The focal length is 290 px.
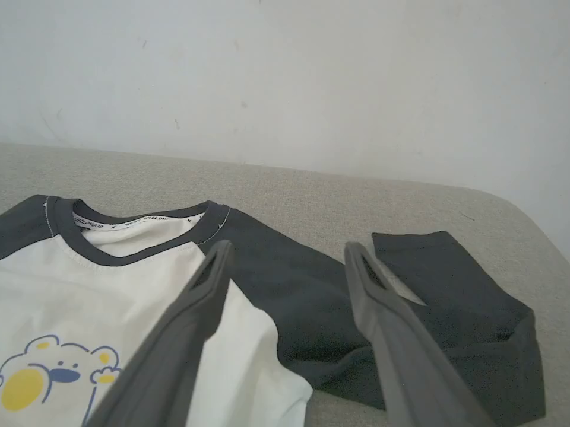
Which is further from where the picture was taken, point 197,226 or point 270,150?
point 270,150

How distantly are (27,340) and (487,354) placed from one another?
0.310 metres

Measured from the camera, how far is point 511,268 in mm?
303

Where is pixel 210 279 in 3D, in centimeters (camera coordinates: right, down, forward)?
(-2.3, 2.0, 8.9)

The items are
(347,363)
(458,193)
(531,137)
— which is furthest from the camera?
(531,137)

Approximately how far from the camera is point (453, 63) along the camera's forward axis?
41.6 centimetres

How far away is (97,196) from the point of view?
0.331 metres

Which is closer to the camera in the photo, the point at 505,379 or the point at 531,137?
the point at 505,379

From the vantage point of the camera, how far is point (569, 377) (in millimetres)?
217

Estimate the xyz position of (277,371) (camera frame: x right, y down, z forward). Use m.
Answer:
(-0.005, 0.101, 0.185)

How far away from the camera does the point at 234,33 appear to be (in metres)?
0.422

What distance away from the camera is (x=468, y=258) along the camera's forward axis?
0.978 feet

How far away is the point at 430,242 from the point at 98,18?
547 millimetres

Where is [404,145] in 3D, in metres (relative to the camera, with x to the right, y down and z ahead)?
(0.208, -0.120, 0.509)

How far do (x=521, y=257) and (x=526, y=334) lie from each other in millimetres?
141

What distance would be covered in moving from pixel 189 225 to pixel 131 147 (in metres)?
0.375

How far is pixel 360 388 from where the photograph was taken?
187 millimetres

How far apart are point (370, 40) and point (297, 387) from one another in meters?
0.436

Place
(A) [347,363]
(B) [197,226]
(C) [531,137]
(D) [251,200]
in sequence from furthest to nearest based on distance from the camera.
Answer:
(C) [531,137], (D) [251,200], (B) [197,226], (A) [347,363]

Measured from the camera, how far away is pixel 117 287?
0.745 feet

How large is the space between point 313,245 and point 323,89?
0.286 metres

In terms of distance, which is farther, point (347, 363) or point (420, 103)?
point (420, 103)

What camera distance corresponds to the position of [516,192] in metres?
0.545
